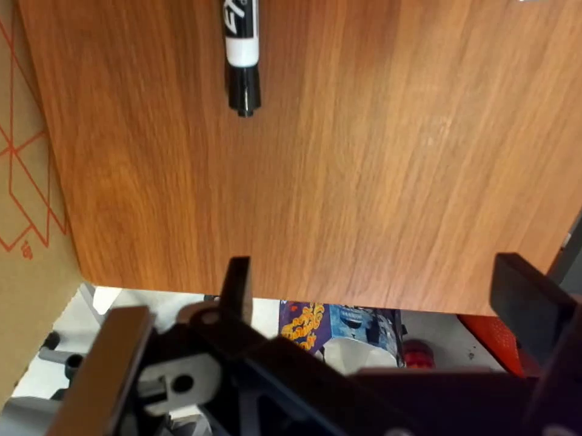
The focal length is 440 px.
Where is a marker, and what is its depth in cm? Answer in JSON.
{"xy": [244, 67], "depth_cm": 22.7}
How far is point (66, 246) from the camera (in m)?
0.33
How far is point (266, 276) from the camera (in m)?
0.33
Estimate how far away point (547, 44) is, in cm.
23.2
